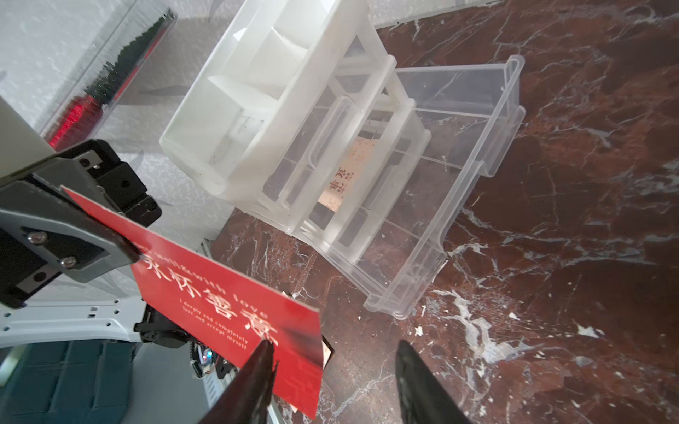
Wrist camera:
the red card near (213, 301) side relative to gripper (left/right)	left
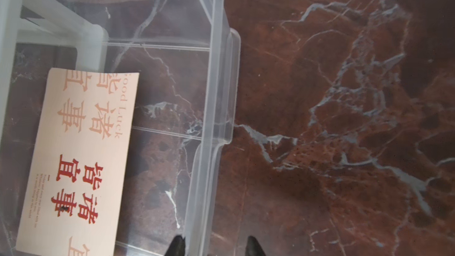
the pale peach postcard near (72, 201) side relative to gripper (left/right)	left
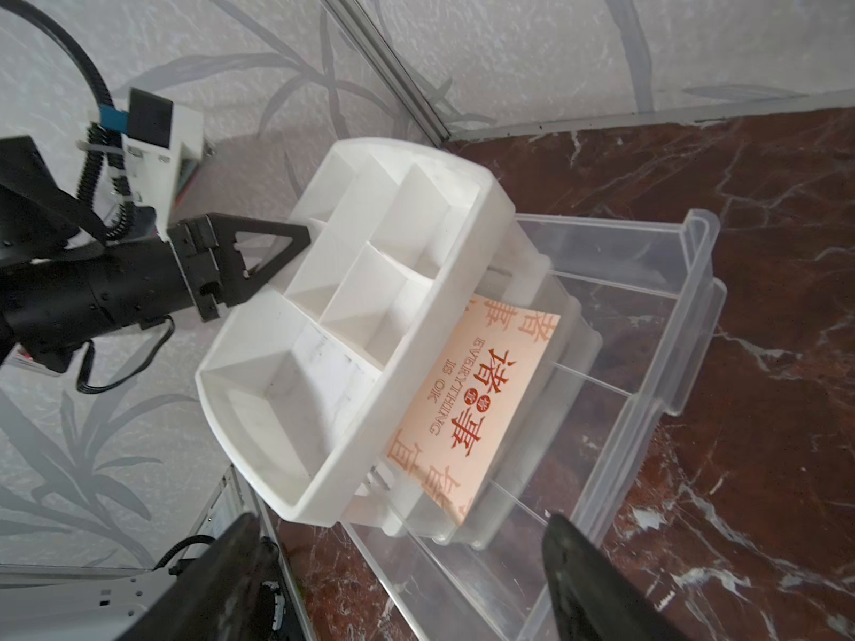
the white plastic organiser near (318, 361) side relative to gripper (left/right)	left
